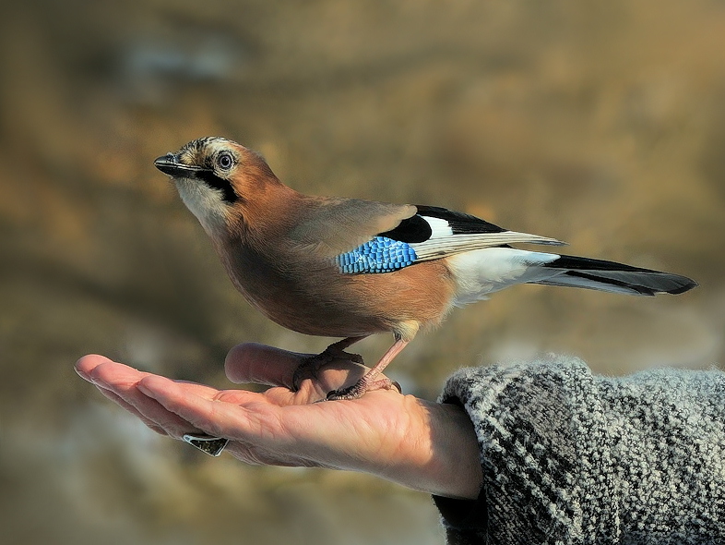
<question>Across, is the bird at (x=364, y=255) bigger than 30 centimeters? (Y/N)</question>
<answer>N</answer>
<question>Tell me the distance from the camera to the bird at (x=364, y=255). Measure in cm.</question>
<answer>Approximately 61.2 centimeters.</answer>
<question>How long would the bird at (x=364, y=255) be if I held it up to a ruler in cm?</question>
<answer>32.0 centimeters, roughly.</answer>
